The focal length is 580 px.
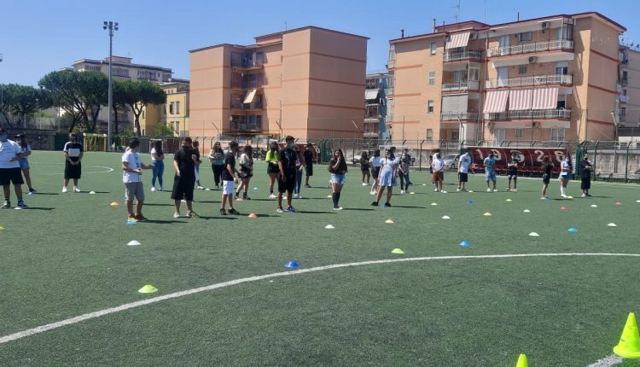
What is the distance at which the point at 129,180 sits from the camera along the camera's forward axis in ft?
37.8

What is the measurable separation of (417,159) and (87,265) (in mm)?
41526

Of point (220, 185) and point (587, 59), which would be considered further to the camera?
point (587, 59)

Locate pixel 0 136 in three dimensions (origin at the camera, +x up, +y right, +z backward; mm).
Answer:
(1048, -7073, -12773)

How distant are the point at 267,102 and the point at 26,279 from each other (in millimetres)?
66907

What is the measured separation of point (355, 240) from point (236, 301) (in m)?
4.34

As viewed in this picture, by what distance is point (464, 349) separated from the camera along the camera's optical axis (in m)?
4.73

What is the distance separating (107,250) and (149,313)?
135 inches

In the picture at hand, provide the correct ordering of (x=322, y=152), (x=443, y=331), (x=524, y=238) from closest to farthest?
1. (x=443, y=331)
2. (x=524, y=238)
3. (x=322, y=152)

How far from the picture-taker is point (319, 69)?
65062mm

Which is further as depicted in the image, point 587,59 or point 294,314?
point 587,59

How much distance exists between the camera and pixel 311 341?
482 cm

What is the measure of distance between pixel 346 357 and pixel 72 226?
7.94 meters

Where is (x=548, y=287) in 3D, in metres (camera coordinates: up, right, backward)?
(-1.23, 2.70, -6.82)

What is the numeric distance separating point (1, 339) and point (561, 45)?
167 feet

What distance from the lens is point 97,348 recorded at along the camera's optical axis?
456 centimetres

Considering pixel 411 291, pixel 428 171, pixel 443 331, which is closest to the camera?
pixel 443 331

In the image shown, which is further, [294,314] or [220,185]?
[220,185]

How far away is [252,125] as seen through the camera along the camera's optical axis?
74625 mm

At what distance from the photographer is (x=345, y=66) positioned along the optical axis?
2650 inches

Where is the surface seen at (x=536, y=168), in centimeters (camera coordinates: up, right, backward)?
(100, 1450, -3869)

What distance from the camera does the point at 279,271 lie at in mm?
7344

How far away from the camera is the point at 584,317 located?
5.64 m
